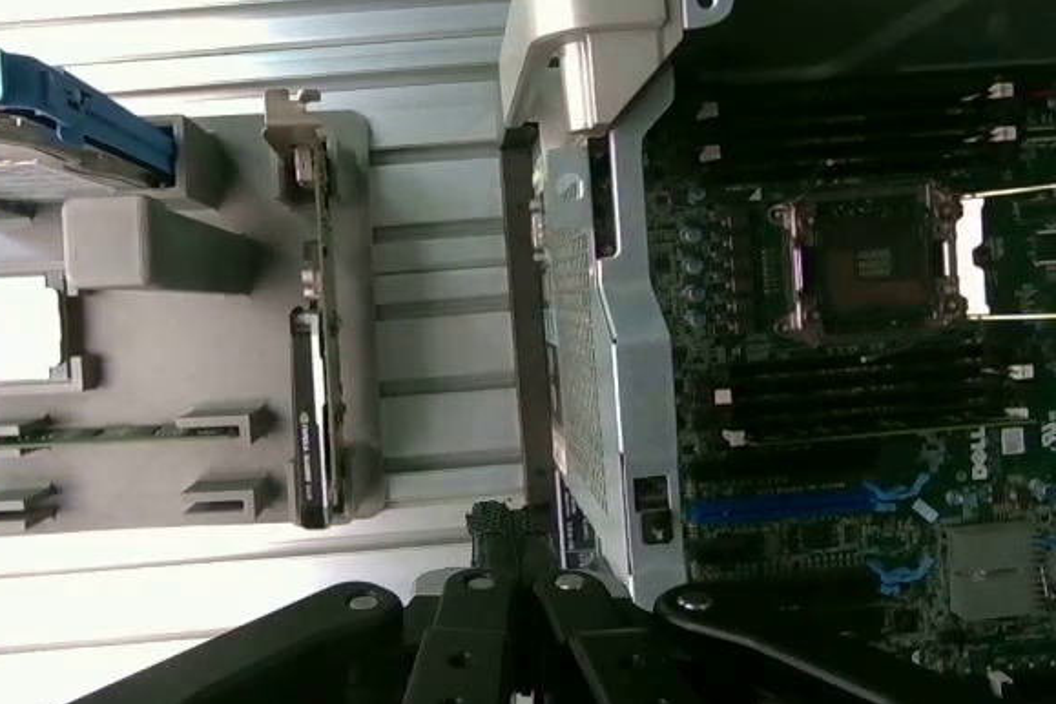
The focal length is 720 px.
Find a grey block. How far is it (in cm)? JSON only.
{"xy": [126, 241], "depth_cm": 22.2}
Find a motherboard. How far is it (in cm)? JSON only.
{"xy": [850, 232], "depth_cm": 35.2}
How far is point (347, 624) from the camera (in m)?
0.097
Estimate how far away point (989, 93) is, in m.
0.342
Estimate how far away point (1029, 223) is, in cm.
35.5
